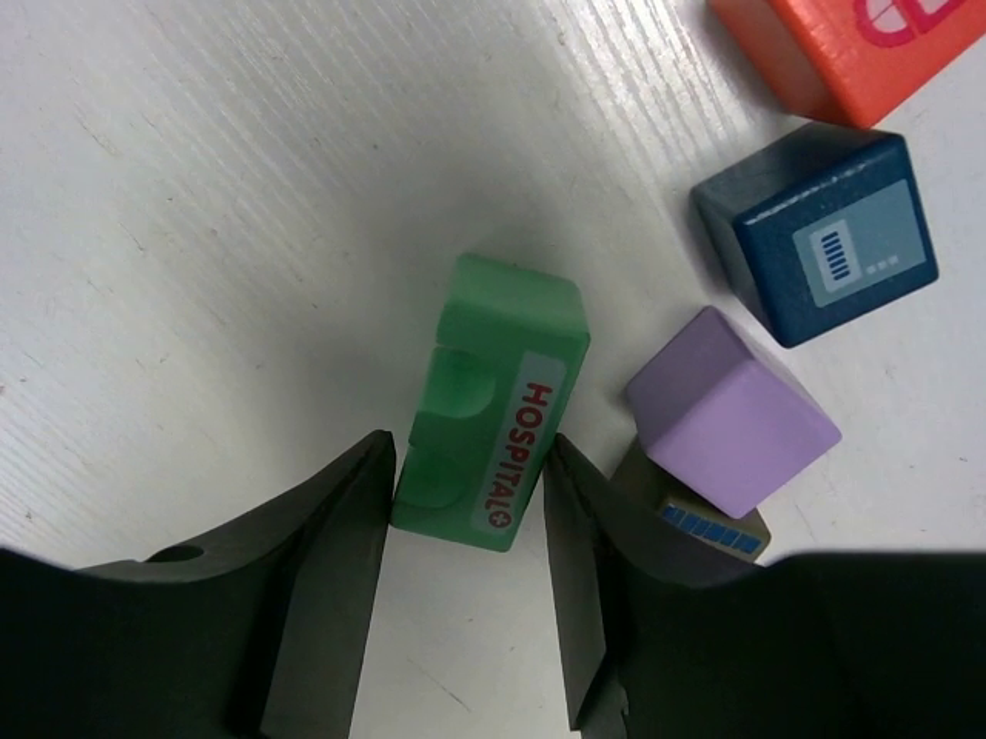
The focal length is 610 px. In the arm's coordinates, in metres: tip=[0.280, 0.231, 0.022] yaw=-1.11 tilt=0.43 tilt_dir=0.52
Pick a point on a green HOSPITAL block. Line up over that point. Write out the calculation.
Green HOSPITAL block: at (493, 393)
Going straight down, the gripper lands at: (467, 445)
Error right in the picture ≈ 0.007 m
Error up in the picture ≈ 0.025 m
Picture right, in the arm's axes = (cos(yaw), sin(yaw)) = (cos(-1.11), sin(-1.11)) = (0.445, -0.896)
Picture up, in the arm's axes = (-sin(yaw), cos(yaw)) = (0.896, 0.445)
Move = error right · picture right + error up · picture up = 0.007 · (0.445, -0.896) + 0.025 · (0.896, 0.445) = (0.026, 0.005) m
Goal = tip + move = (0.280, 0.231) + (0.026, 0.005) = (0.306, 0.236) m
Distance to move = √(0.026² + 0.005²) = 0.026 m
Lined up before moving (within 0.02 m)? 0.026 ≥ 0.02, so no
